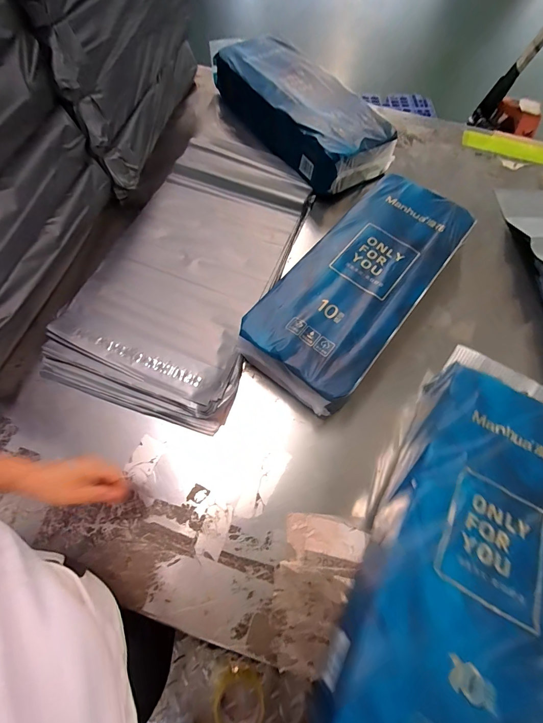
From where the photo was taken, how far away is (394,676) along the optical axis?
0.35 m

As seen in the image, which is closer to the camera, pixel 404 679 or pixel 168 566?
pixel 404 679

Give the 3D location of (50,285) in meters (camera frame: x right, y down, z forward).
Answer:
(-0.447, -0.154, 0.667)

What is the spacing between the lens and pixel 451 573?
401 millimetres

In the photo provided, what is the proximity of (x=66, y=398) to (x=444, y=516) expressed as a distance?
2.125 ft

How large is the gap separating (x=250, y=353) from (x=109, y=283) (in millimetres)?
347

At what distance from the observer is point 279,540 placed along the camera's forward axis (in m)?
0.53

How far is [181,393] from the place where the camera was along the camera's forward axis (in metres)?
0.61

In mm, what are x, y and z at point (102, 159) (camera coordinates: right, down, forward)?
(-360, -432, 705)

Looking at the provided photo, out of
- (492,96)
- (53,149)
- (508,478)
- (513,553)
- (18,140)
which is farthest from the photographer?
(492,96)

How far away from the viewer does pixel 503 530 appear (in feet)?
1.42

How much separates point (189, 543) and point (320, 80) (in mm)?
1089

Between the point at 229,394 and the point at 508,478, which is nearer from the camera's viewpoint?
the point at 508,478

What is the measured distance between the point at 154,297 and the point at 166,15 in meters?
0.69

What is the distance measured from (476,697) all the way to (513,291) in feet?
2.61

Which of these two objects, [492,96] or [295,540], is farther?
[492,96]

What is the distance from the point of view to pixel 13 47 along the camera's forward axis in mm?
476

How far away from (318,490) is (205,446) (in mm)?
214

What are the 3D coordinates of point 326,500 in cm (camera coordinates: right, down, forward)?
(9.5, 24.1, 57.2)

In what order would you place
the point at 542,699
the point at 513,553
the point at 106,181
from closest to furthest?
the point at 542,699 → the point at 513,553 → the point at 106,181

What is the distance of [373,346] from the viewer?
563 mm

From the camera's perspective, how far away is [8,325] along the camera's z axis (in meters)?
0.60

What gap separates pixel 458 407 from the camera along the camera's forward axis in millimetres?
510
